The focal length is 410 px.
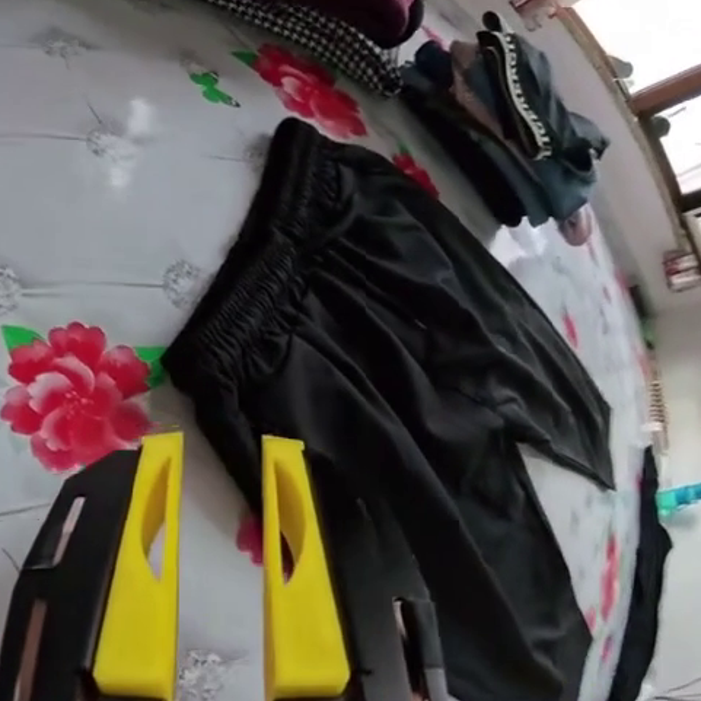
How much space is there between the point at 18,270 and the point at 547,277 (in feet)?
3.061

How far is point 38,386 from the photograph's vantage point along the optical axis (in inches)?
7.14

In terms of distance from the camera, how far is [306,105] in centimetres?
45.2

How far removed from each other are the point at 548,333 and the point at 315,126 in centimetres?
52.6

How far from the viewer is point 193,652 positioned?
0.188 metres

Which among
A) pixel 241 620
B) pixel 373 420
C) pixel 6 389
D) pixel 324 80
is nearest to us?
pixel 6 389

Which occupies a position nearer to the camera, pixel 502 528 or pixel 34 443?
pixel 34 443

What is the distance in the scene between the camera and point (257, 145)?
14.55 inches

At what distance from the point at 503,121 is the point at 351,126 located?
0.216 m

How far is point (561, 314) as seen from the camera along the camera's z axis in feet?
2.906

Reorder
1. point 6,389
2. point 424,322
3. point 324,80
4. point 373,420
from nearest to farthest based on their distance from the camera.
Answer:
point 6,389 → point 373,420 → point 424,322 → point 324,80

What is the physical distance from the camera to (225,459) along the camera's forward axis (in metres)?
0.247

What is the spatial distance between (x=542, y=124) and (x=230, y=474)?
587 mm

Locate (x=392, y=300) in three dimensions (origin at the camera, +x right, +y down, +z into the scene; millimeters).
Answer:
(40, -46, 386)

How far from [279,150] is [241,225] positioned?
10.4 centimetres

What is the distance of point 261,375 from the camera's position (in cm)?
27.9

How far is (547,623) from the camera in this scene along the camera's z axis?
0.510m

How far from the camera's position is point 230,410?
0.814ft

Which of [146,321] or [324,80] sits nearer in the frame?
[146,321]

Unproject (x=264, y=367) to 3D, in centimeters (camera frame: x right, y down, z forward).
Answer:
(-5.9, 1.1, 28.1)

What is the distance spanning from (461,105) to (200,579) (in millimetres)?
696

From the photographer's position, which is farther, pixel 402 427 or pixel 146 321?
pixel 402 427

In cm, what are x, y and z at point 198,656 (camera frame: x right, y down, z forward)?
(-8.3, 18.5, 19.0)
